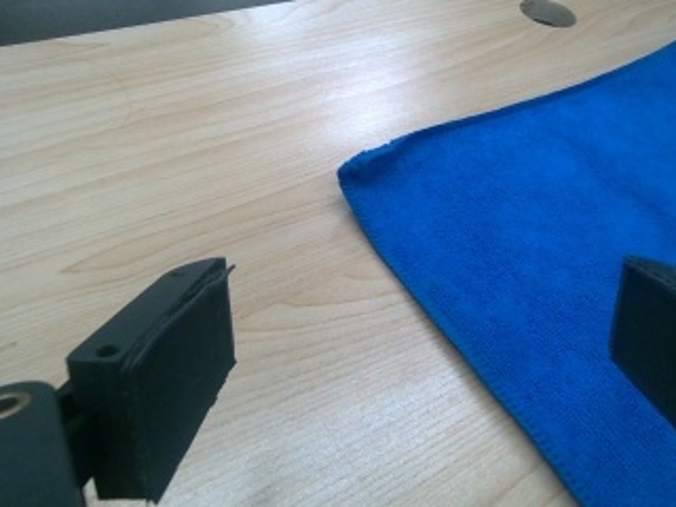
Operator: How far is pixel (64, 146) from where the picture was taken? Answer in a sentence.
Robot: The distance between the lens and pixel (64, 146) is 24cm.
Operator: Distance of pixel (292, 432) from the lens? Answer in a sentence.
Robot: Pixel (292, 432) sits 16cm from the camera.
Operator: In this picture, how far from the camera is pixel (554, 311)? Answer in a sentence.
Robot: The range from the camera to pixel (554, 311) is 19cm.
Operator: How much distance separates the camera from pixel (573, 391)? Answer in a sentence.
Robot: The camera sees pixel (573, 391) at a depth of 17cm.
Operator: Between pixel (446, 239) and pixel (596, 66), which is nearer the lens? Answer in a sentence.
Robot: Of pixel (596, 66) and pixel (446, 239), the shallower in depth is pixel (446, 239).
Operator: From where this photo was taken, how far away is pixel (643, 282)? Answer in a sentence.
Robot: Pixel (643, 282) is at a depth of 8cm.
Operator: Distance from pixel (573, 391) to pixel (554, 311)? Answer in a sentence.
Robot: The actual distance between pixel (554, 311) and pixel (573, 391) is close to 4cm.
